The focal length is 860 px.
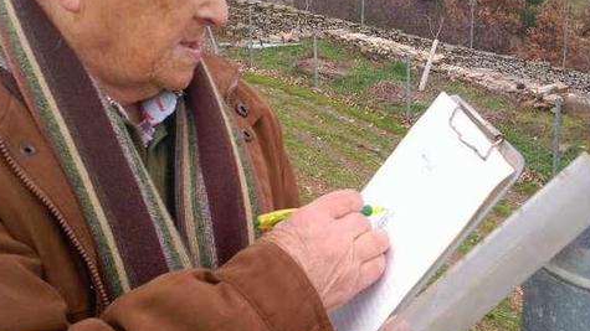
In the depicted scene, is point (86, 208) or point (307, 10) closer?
point (86, 208)

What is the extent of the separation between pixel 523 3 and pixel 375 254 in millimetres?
23832

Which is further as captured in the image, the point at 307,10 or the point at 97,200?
the point at 307,10

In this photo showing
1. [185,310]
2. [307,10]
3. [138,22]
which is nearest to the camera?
[185,310]

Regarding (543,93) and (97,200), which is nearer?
(97,200)

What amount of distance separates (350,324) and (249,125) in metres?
0.54

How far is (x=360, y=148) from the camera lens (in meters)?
11.8

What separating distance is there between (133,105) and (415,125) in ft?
1.75

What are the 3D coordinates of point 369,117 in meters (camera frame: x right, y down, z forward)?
(1.19, -0.77, 13.59)

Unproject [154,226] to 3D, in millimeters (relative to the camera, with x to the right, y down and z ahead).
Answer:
(-234, 102, 1481)

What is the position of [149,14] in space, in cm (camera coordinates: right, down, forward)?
(-24, -25, 145)

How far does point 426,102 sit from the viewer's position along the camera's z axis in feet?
48.0

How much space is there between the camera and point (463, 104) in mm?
1384

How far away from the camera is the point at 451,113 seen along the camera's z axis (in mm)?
1419

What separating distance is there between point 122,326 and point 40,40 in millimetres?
511

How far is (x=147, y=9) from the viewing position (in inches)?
57.0

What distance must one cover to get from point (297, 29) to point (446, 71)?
486cm

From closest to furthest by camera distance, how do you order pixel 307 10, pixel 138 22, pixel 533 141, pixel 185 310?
pixel 185 310, pixel 138 22, pixel 533 141, pixel 307 10

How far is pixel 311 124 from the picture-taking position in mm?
12769

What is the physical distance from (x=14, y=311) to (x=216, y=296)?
27 centimetres

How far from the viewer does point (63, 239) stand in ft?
4.62

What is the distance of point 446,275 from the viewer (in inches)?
46.7

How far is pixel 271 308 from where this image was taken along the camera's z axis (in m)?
1.28
